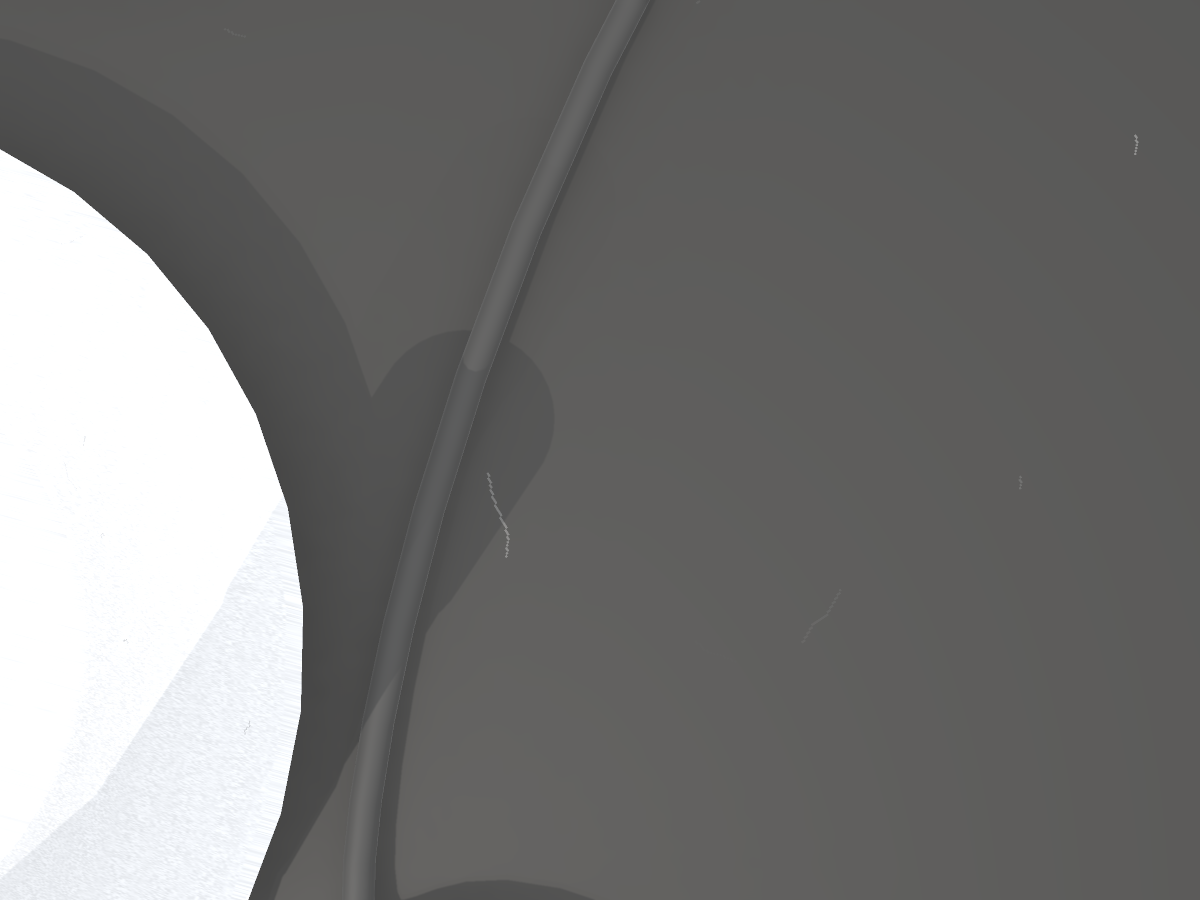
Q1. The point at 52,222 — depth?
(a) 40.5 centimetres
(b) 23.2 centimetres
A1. (b)

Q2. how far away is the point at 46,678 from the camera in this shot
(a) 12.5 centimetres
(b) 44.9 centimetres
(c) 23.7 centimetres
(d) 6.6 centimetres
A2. (c)

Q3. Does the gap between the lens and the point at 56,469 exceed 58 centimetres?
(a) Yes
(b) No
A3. (b)

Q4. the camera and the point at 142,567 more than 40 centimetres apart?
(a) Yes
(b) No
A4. (b)

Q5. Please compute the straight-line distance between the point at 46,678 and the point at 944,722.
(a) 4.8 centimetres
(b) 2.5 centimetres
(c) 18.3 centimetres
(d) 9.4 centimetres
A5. (c)

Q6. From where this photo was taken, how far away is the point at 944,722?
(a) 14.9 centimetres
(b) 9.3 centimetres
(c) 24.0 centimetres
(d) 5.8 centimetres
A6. (c)

